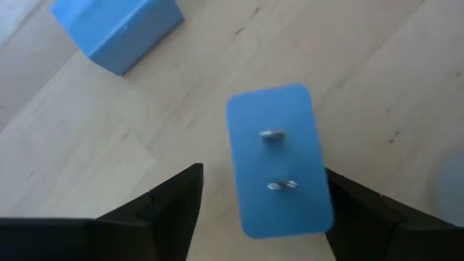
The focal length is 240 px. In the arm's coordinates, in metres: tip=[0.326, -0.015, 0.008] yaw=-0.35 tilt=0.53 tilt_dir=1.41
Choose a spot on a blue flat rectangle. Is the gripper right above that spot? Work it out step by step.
Blue flat rectangle: pixel (279, 163)
Where the gripper would land: (255, 173)
Offset right in the image ≈ 0.008 m
Offset up in the image ≈ 0.003 m
Image right, in the arm's axes = (cos(yaw), sin(yaw)) = (cos(-0.35), sin(-0.35)) = (0.939, -0.343)
Image up, in the arm's axes = (-sin(yaw), cos(yaw)) = (0.343, 0.939)
Move = offset right × image right + offset up × image up = 0.008 × (0.939, -0.343) + 0.003 × (0.343, 0.939) = (0.009, 0.000) m
Goal = tip + move = (0.326, -0.015) + (0.009, 0.000) = (0.335, -0.015) m
Distance to move = √(0.009² + 0.000²) = 0.009 m
Lined up (within 0.02 m)? 0.009 < 0.02, so yes
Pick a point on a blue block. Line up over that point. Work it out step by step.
Blue block: pixel (115, 29)
Where the gripper would land: (255, 173)
Offset right in the image ≈ -0.070 m
Offset up in the image ≈ 0.072 m
Image right, in the arm's axes = (cos(yaw), sin(yaw)) = (cos(-0.35), sin(-0.35)) = (0.939, -0.343)
Image up, in the arm's axes = (-sin(yaw), cos(yaw)) = (0.343, 0.939)
Move = offset right × image right + offset up × image up = -0.070 × (0.939, -0.343) + 0.072 × (0.343, 0.939) = (-0.041, 0.092) m
Goal = tip + move = (0.326, -0.015) + (-0.041, 0.092) = (0.285, 0.077) m
Distance to move = √((-0.041)² + 0.092²) = 0.101 m
Lined up to begin with (within 0.02 m)? 0.101 ≥ 0.02, so no
